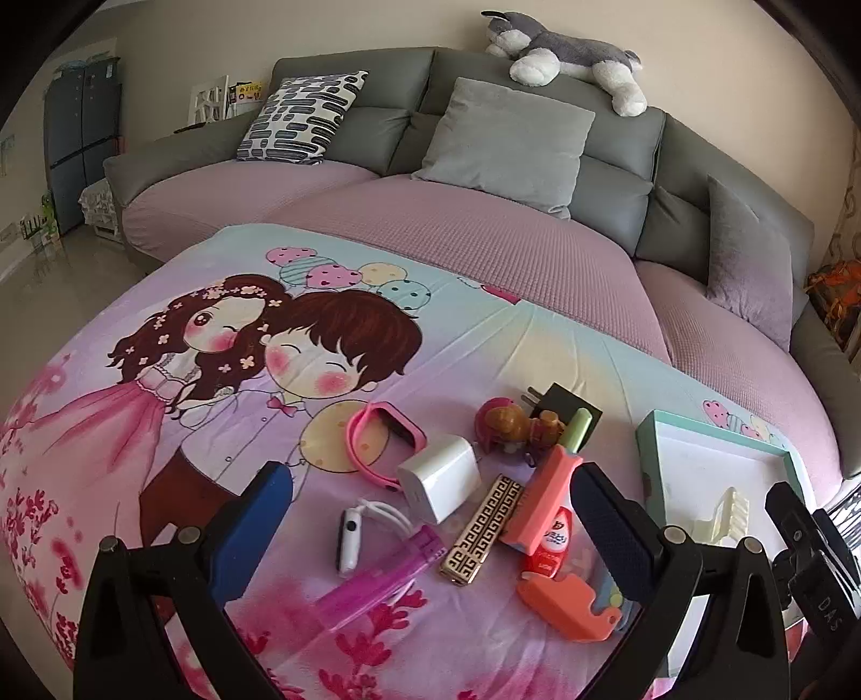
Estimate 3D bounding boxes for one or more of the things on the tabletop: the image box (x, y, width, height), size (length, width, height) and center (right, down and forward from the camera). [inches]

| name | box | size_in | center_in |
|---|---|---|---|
| white power adapter | [397, 435, 84, 89] | [1.8, 1.5, 1.4] | [0.2, 3.1, 7.5] |

